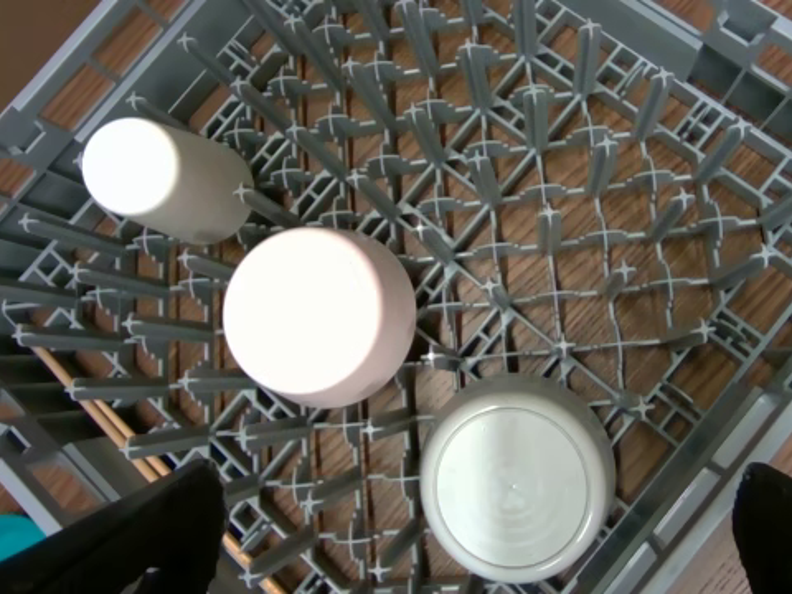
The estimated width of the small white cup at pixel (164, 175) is 2.4 inches.
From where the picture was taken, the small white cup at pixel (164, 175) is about 12.0 inches away.
